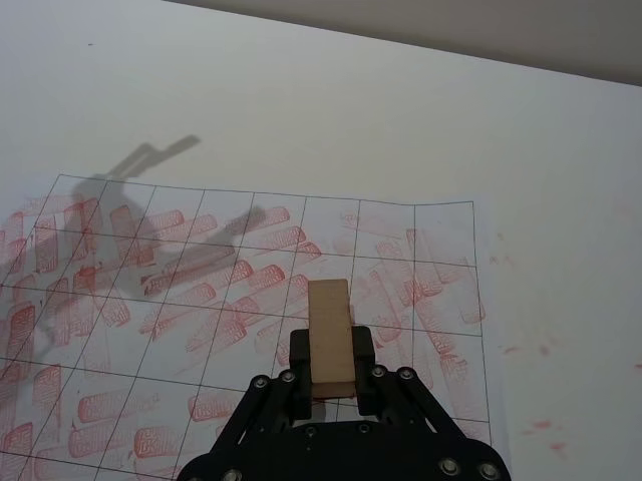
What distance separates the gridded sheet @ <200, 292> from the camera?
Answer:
21.0 cm
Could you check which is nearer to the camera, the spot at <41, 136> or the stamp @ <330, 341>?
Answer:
the stamp @ <330, 341>
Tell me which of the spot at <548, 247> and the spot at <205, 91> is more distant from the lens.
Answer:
the spot at <205, 91>
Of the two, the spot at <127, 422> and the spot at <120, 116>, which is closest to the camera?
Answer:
the spot at <127, 422>
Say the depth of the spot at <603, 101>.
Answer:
27.1 cm
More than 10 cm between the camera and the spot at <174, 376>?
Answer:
yep
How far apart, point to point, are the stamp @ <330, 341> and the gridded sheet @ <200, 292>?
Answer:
8.4 cm
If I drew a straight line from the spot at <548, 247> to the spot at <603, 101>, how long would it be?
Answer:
13.1 cm
